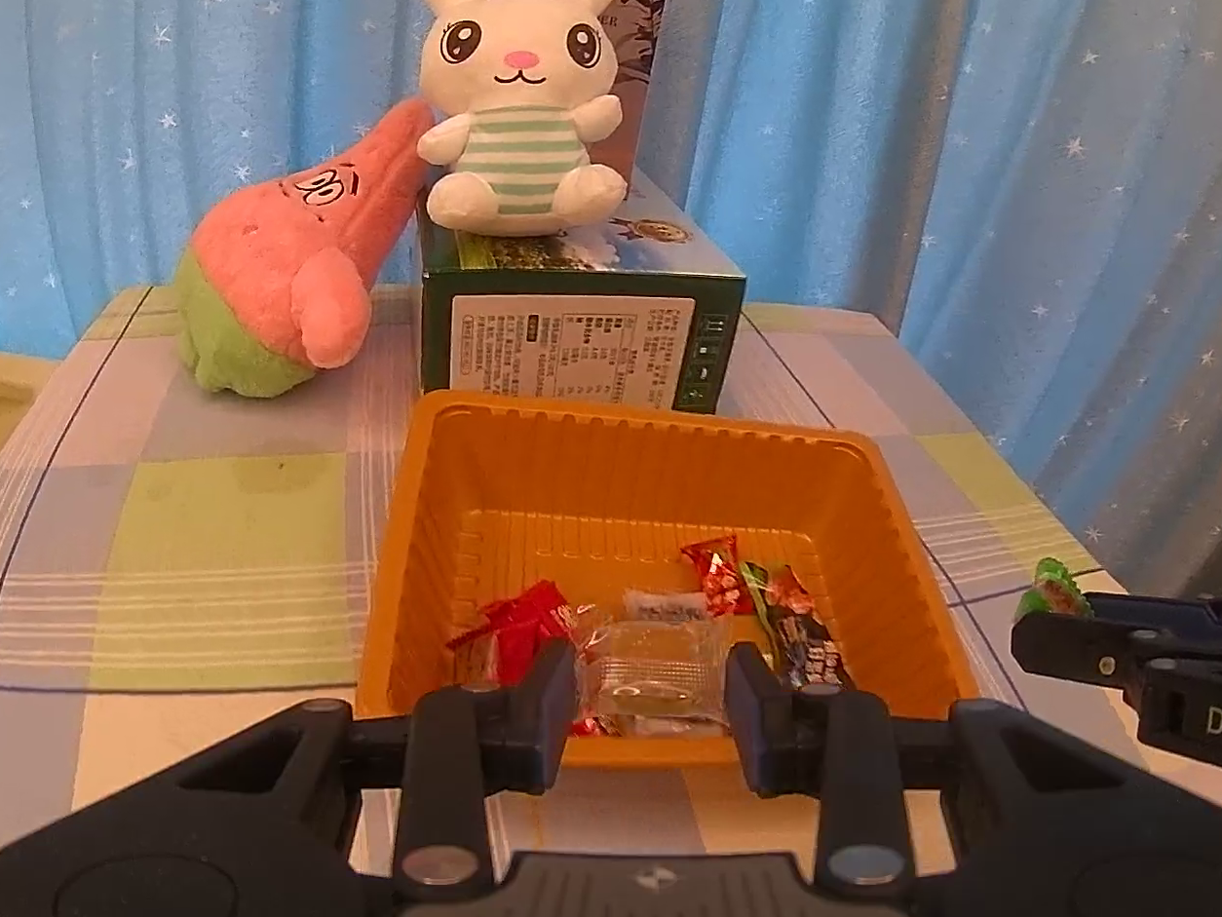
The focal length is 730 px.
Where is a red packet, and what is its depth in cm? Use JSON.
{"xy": [713, 555], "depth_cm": 40.2}
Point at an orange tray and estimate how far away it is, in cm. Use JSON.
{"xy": [508, 494], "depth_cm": 41.6}
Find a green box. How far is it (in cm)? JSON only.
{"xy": [622, 310], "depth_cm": 44.0}
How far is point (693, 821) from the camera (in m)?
0.305
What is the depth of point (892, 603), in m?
0.371
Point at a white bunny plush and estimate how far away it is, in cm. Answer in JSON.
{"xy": [524, 67], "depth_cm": 36.7}
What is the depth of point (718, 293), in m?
0.453
